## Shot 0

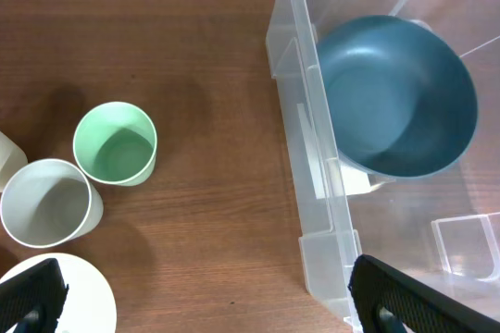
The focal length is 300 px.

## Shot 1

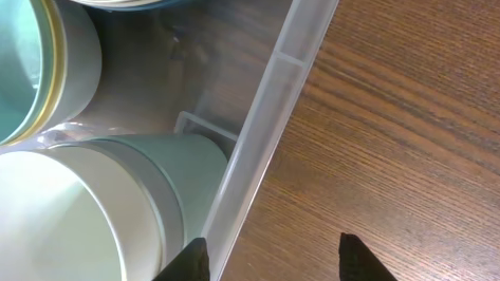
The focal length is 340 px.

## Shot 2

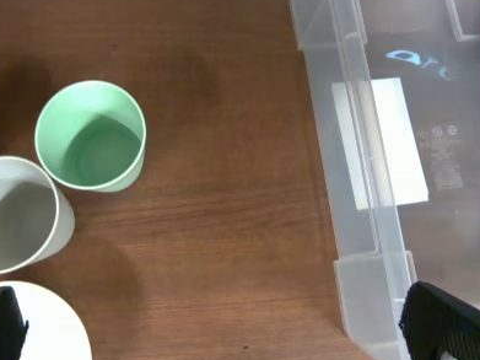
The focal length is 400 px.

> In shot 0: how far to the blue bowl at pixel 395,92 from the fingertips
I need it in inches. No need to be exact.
It's 16 inches.
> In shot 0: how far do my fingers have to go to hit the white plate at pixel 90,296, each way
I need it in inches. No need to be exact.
It needs 5 inches left, 7 inches down and 6 inches forward.
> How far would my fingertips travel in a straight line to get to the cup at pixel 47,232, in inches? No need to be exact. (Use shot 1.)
The gap is 4 inches.
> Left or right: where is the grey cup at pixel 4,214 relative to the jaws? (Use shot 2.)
Easy: left.
